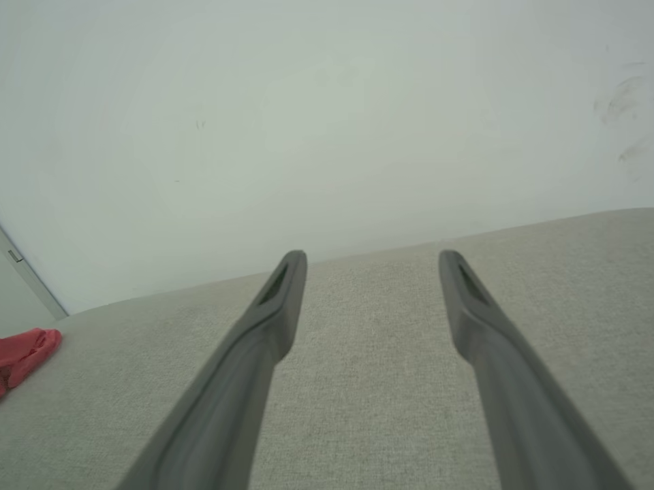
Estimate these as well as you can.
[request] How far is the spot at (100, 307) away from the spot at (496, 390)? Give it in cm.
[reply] 76.9 cm or so.
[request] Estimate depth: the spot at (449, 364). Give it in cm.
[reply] It's about 26.1 cm away.
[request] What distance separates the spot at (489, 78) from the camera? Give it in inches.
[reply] Roughly 19.8 in from the viewpoint.
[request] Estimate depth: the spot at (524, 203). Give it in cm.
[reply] 57.4 cm from the camera.
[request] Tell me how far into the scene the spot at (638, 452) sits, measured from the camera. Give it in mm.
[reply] Depth: 164 mm.
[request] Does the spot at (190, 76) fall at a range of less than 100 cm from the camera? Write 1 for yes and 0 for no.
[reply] 1
